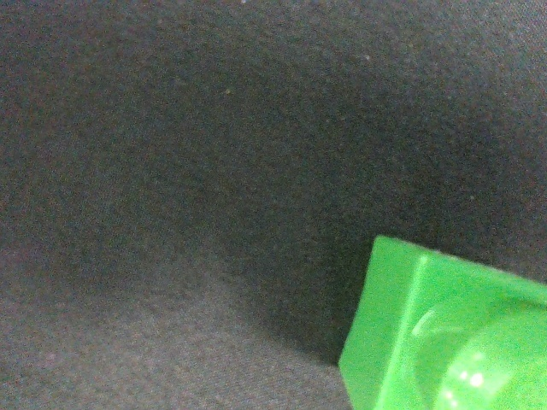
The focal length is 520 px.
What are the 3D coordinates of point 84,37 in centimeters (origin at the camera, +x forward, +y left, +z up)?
(11.7, 4.2, 3.8)

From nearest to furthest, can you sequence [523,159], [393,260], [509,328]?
[509,328], [393,260], [523,159]

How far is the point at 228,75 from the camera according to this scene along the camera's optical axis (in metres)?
0.117

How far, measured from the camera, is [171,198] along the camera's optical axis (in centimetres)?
11.7

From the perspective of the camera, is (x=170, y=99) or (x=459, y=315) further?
(x=170, y=99)

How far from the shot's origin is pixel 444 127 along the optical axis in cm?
11.6

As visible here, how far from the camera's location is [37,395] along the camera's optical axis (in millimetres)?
118

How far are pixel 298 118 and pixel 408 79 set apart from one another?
26 mm

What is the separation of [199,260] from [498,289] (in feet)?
0.209

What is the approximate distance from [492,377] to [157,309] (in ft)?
0.251

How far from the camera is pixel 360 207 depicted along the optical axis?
0.381 feet

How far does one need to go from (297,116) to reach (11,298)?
0.076m

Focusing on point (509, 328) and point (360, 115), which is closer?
point (509, 328)

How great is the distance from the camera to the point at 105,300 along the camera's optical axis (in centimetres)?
11.7

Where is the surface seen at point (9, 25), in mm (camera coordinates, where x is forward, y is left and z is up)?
(118, 59, 41)

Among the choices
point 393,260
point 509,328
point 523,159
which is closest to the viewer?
point 509,328

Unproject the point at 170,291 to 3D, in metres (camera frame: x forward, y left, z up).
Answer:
(0.117, 0.023, -0.019)

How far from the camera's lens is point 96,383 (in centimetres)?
11.7

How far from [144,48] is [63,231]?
0.045 m

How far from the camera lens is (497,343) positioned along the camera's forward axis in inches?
2.44

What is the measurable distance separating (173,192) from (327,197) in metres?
0.035

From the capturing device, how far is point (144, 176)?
0.384ft

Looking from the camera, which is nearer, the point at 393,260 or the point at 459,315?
the point at 459,315
